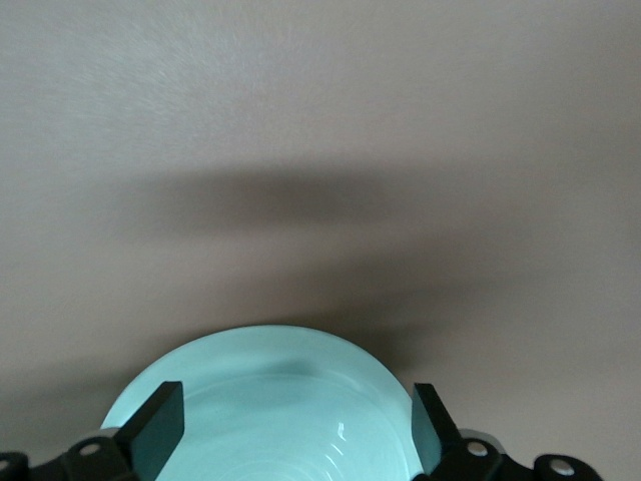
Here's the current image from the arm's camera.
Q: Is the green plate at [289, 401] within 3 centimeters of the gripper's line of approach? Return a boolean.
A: true
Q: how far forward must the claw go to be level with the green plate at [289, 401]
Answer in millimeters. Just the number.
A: 27
